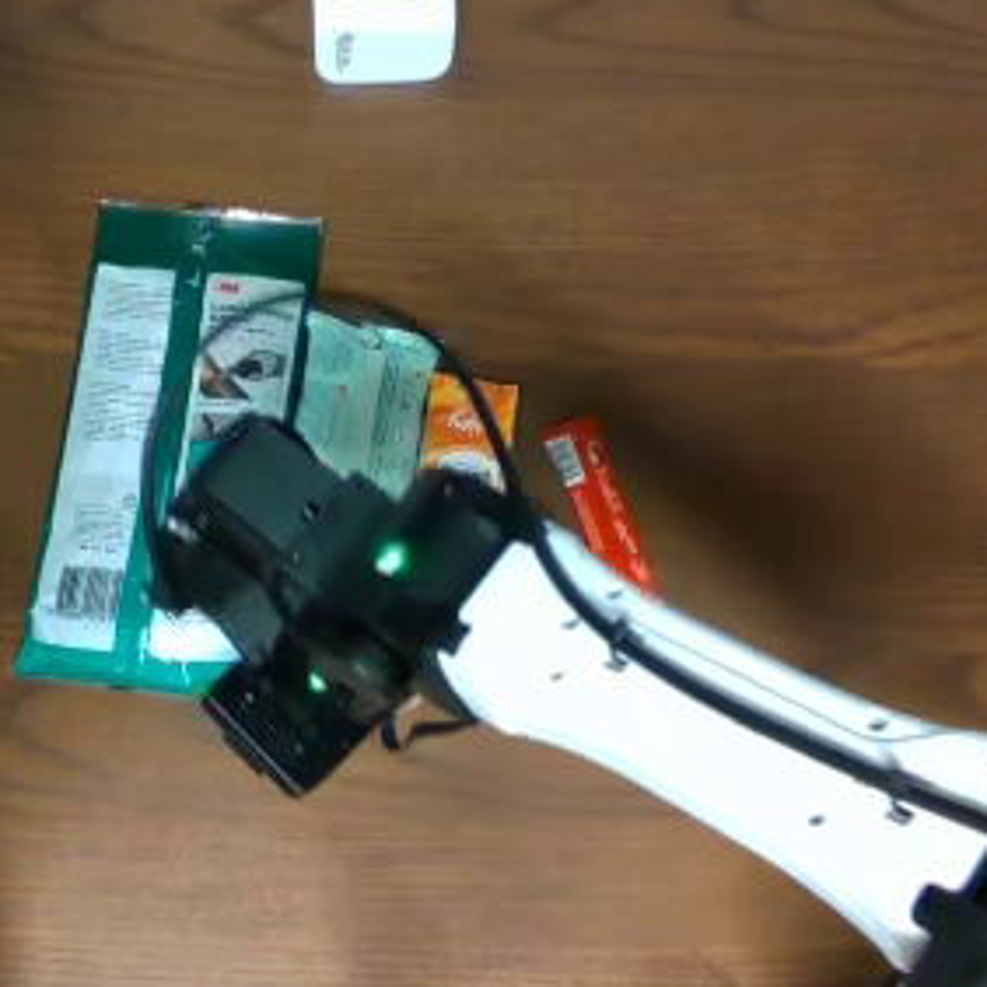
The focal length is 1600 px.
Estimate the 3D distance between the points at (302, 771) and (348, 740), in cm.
2.7
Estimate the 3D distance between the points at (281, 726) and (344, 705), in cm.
4.1
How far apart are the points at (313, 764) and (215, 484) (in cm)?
15.7
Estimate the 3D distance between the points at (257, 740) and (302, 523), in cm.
13.0
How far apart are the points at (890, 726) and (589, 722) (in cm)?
9.4
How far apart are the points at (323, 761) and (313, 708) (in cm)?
2.9
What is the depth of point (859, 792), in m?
0.46
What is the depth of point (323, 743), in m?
0.71
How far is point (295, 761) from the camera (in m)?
0.70
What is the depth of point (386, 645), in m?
0.56
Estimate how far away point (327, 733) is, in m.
0.71
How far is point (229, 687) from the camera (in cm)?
70.8
